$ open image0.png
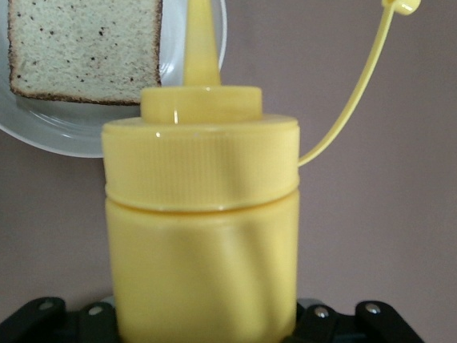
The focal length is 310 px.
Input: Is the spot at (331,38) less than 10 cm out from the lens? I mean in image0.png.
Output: nope
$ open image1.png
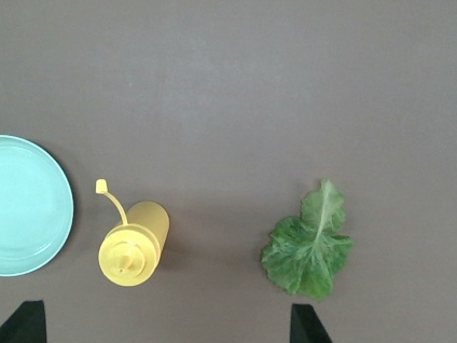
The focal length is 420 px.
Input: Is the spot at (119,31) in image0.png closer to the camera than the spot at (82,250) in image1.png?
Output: yep
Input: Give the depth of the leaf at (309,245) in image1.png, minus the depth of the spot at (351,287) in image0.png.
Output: 25.4 cm
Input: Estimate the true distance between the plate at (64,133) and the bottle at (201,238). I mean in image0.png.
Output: around 21.1 cm
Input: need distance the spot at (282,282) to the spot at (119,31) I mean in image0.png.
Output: around 21.8 cm
